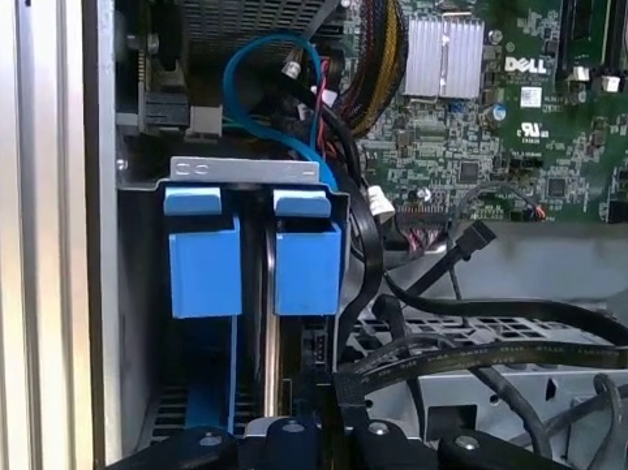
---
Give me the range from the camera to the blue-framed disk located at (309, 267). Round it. 16 centimeters.
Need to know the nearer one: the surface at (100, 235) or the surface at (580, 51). The surface at (100, 235).
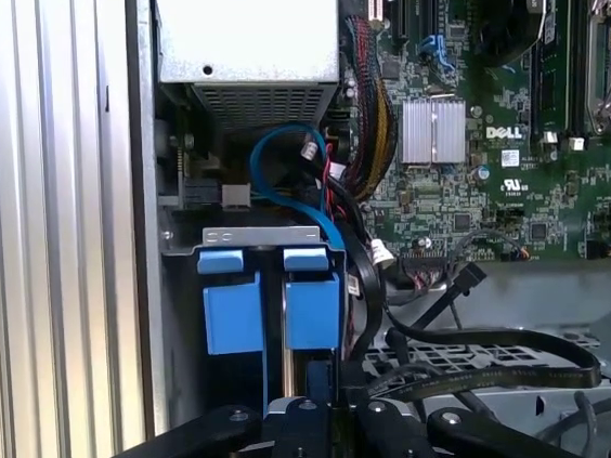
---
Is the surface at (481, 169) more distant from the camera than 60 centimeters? No.
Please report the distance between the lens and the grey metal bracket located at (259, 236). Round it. 16 centimeters.
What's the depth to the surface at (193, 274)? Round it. 17 centimeters.
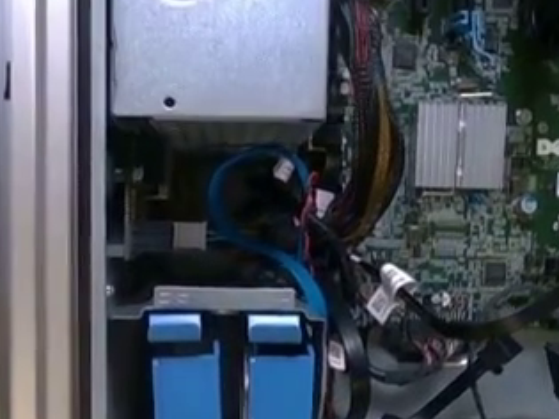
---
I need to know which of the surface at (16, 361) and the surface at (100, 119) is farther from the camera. The surface at (16, 361).
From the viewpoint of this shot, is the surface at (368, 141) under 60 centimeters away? Yes.
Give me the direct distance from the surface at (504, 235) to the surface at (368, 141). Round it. 12 centimeters.
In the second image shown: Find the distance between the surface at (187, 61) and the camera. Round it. 15 centimeters.
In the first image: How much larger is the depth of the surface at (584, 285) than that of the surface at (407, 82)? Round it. 6 centimeters.
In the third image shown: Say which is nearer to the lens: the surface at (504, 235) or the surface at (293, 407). The surface at (293, 407).
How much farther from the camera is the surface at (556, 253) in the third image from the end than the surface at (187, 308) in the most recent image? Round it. 13 centimeters.
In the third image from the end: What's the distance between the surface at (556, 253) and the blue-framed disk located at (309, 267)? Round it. 24 centimeters.
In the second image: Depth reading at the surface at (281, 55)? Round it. 15 centimeters.
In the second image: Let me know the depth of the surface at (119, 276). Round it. 31 centimeters.
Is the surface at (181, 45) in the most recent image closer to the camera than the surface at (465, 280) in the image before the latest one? Yes.
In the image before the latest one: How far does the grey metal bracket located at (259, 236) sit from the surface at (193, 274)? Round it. 4 centimeters.
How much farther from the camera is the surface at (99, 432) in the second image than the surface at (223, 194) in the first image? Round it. 15 centimeters.
